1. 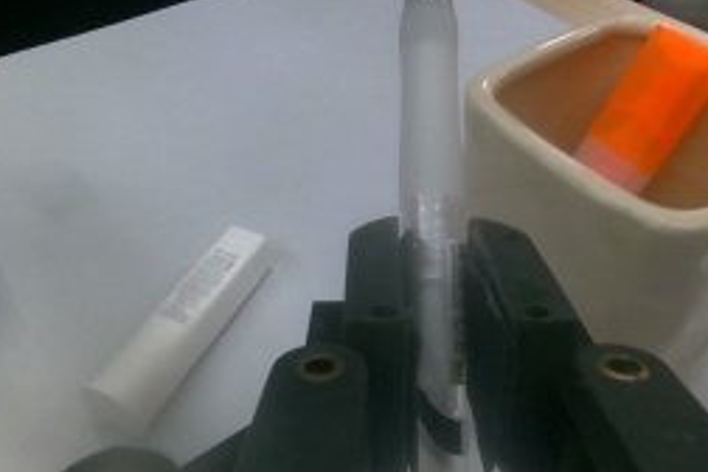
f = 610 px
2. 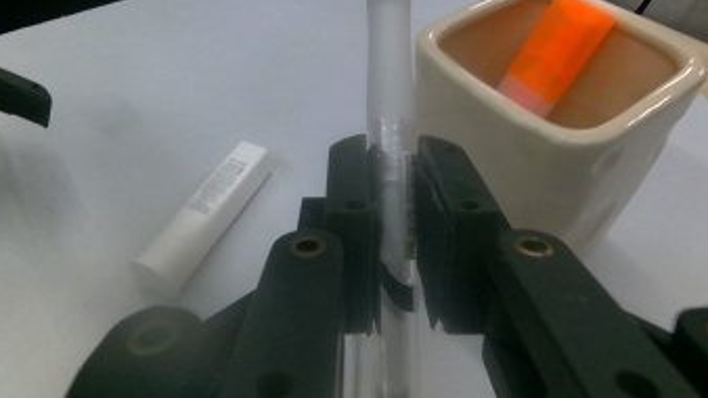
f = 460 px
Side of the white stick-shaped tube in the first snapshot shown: left.
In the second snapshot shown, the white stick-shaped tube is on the left.
